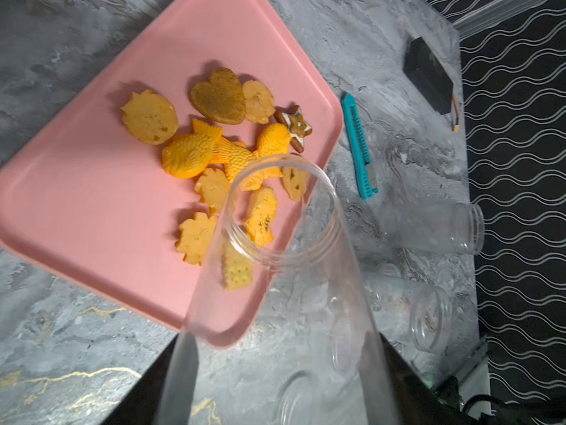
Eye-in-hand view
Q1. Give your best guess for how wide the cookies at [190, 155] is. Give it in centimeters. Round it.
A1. 4

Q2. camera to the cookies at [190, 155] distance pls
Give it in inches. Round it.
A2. 9

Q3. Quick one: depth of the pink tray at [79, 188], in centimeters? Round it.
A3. 20

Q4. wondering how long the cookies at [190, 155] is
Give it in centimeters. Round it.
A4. 6

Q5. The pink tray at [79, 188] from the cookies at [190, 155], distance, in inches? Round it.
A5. 3

